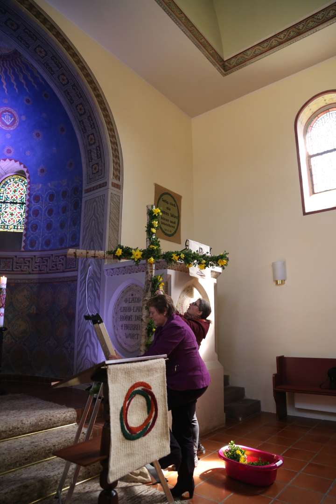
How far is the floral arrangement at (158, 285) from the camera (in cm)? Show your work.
Endpoints: (157, 275), (157, 294)
Real span ≈ 23.3 cm
Span in pixels = 294 - 275 = 19 px
Focal length ≈ 350 px
Distance = focal length · real span / span in pixels = 350 · 23.3 / 19 = 429.2 cm
